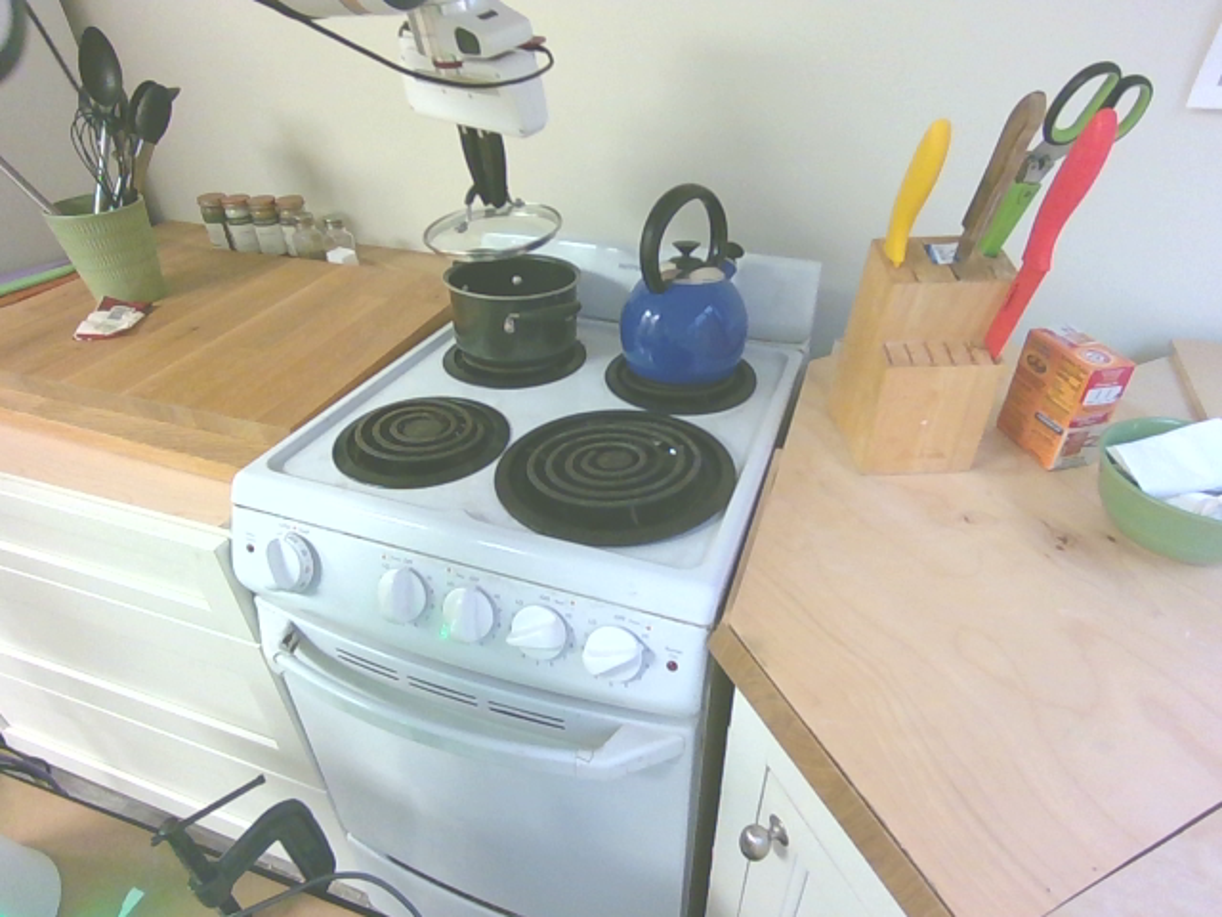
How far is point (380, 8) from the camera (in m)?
0.652
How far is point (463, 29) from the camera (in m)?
0.710
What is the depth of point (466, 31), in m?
0.709
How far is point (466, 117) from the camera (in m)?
0.805
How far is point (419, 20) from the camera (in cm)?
72.7
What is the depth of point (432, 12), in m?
0.716
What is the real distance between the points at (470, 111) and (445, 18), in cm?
9.5
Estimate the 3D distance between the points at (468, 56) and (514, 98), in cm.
5.7
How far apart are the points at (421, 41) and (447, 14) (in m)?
0.044
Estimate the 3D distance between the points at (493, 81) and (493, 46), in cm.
4.3
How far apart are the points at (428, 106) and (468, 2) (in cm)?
14.6
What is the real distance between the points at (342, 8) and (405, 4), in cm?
6.4
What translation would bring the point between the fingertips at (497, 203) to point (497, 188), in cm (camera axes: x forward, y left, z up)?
-2.4, -0.4, 1.0
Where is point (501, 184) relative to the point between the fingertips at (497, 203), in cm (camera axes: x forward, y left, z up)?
-2.2, -0.8, 1.4
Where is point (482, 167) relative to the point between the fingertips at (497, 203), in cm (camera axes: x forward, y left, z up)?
-3.8, 1.1, 2.8
